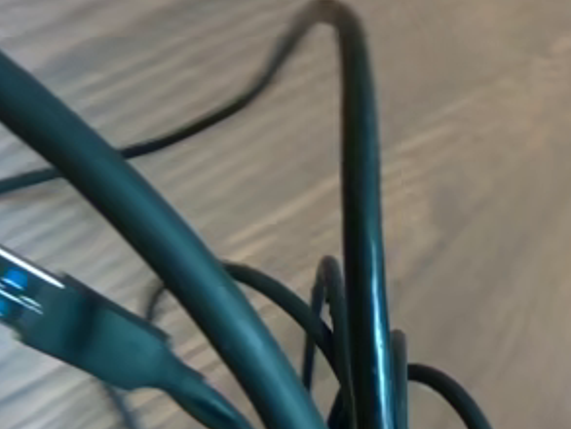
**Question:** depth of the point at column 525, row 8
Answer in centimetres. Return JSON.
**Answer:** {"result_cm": 58.2}

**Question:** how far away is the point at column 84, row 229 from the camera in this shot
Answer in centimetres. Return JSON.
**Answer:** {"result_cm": 27.4}

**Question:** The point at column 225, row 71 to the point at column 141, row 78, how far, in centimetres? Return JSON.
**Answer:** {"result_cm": 4.7}

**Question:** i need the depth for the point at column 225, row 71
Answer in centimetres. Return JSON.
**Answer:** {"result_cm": 33.9}

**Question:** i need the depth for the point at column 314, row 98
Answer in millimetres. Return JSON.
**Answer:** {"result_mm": 375}

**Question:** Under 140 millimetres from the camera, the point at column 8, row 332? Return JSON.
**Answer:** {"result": false}

